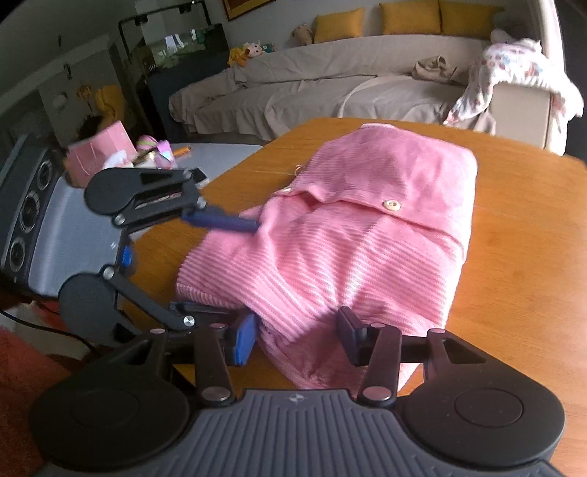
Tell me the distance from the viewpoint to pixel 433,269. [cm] 15.9 cm
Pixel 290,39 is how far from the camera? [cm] 175.1 cm
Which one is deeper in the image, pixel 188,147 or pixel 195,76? pixel 195,76
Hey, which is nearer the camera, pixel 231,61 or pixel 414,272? pixel 414,272
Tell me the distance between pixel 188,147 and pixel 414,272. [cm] 110.7 cm
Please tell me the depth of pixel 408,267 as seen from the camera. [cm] 16.5 cm
